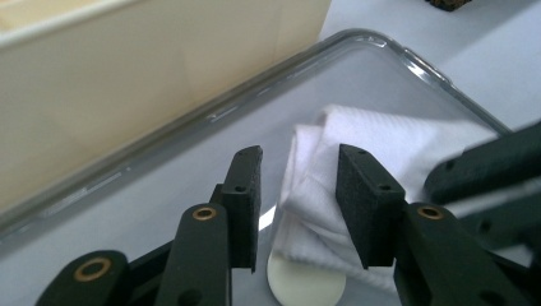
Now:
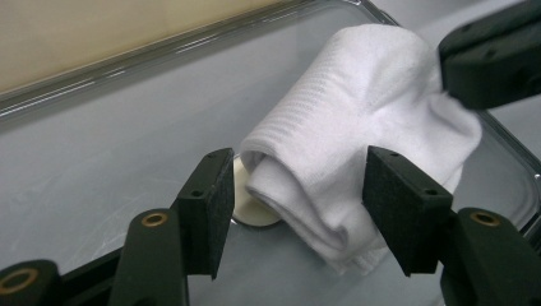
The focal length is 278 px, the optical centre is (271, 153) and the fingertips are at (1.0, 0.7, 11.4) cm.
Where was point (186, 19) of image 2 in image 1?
[213, 89]
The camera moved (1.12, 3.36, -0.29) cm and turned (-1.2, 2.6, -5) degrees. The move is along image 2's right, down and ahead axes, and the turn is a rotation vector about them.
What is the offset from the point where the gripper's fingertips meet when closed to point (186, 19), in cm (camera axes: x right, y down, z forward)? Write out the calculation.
In image 1: (213, 89)
Lens distortion: small
Corrected for the turn = (213, 89) rotated by (1.2, -2.6, 5) degrees = (206, 77)
Parallax in y = 77 − 19 = 58 px
Pixels from centre = 77 − 153 = -76 px
Depth = (focal length × move down − pixels from centre × move ahead) ÷ parallax = (278 × 3.36 − (-76) × (-0.29)) ÷ 58 = (934.08 − 22.04) ÷ 58 = 912.04 ÷ 58 = 15.7 cm
Right of the camera = (x − centre x) × depth ÷ focal length = (186 − 271) × 15.7 ÷ 278 = -4.8 cm
Down from the camera = (y − centre y) × depth ÷ focal length = (19 − 153) × 15.7 ÷ 278 = -7.6 cm
From the fingertips = (right, down, depth) − fingertips = (-4.8, -7.6, 15.7) − (1.0, 0.7, 11.4) = (-5.8, -8.3, 4.3) cm
Between the fingers? no
